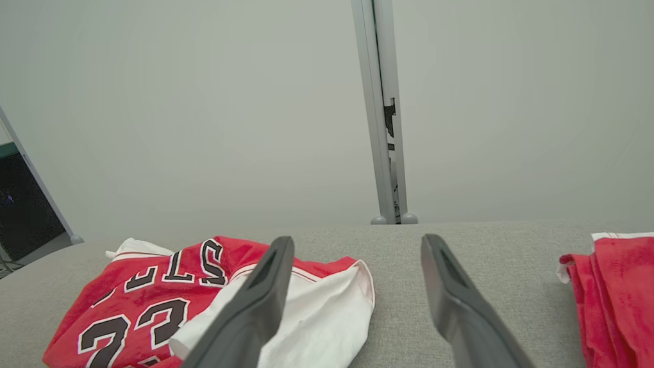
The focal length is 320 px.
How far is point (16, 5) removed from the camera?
78.3 centimetres

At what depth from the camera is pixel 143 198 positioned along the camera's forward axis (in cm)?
90.6

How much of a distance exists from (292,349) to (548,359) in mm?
177

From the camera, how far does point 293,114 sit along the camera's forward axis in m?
0.714

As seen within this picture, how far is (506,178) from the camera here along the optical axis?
64.8cm

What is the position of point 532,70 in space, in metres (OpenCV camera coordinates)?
(0.376, -0.210, 0.568)

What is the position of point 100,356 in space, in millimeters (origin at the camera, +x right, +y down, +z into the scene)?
(-173, 132, 237)

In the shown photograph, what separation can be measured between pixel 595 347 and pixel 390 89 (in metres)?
0.568

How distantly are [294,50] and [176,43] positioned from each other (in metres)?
0.264

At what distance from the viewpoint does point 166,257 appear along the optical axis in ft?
0.995

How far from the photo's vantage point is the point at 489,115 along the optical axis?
616 mm

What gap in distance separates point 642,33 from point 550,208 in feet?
1.133

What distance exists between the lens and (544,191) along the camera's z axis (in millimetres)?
634

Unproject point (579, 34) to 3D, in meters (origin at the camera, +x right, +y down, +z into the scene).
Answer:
(0.437, -0.260, 0.527)

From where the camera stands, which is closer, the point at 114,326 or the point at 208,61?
the point at 114,326

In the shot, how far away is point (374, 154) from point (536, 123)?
0.327 meters

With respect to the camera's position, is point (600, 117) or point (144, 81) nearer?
point (600, 117)

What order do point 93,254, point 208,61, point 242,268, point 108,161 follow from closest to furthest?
point 242,268
point 93,254
point 208,61
point 108,161

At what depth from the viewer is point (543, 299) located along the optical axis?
0.246 metres

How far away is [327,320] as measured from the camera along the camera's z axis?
0.728 ft

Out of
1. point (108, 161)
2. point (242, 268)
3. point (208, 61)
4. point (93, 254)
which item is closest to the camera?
point (242, 268)

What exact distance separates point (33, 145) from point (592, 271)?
1255 mm

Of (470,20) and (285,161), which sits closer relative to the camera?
(470,20)
